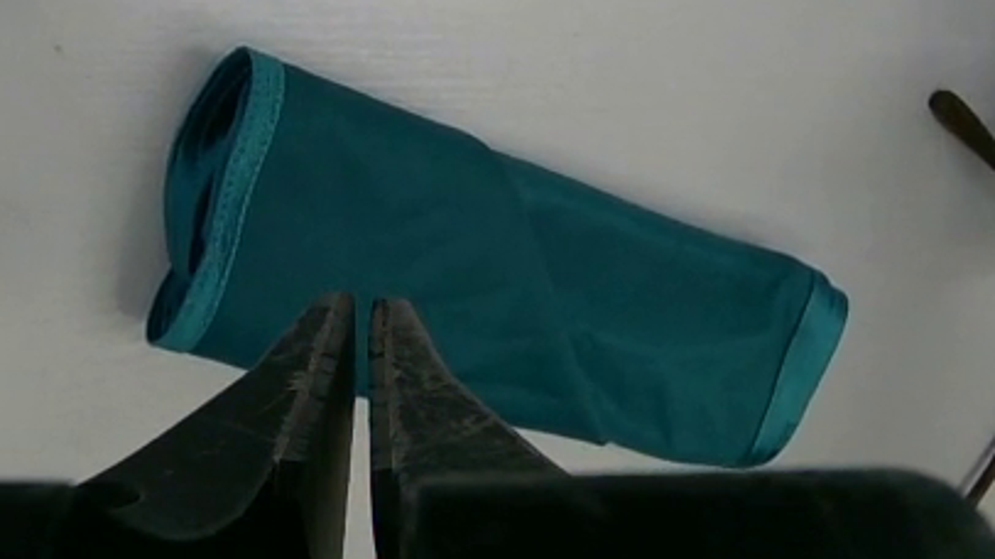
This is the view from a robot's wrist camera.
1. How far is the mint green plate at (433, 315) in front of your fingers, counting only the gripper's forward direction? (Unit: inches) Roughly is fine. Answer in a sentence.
No mint green plate in view, so I can't say.
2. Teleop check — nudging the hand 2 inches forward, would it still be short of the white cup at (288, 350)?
I don't see a white cup.
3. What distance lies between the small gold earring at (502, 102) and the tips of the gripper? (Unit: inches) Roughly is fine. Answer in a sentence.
This image doesn't seem to have a small gold earring in it.
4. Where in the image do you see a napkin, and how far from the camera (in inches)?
(515, 268), 11 inches
